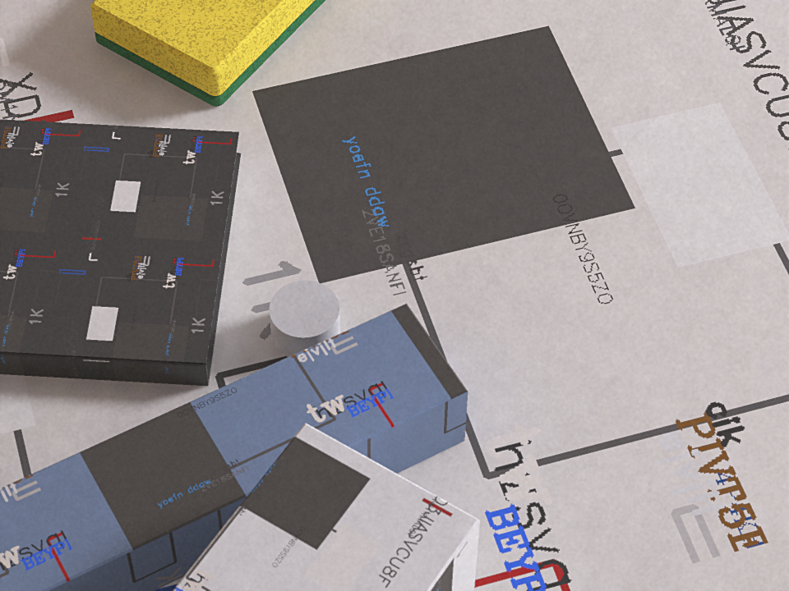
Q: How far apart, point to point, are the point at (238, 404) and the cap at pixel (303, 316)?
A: 63mm.
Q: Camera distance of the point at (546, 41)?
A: 910mm.
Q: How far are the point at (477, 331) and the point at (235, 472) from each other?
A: 134mm.
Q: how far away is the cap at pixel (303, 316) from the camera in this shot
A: 799mm.
